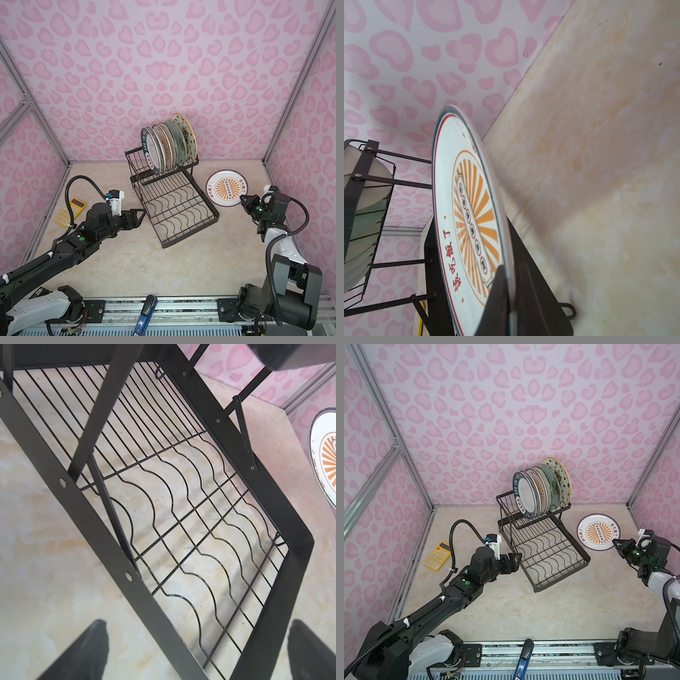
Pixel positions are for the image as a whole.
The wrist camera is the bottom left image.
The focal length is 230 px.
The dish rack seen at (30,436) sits 0.219 m from the camera.
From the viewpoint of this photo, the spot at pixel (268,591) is 0.335 m away.
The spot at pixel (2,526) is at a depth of 0.236 m.
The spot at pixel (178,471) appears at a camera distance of 0.341 m.
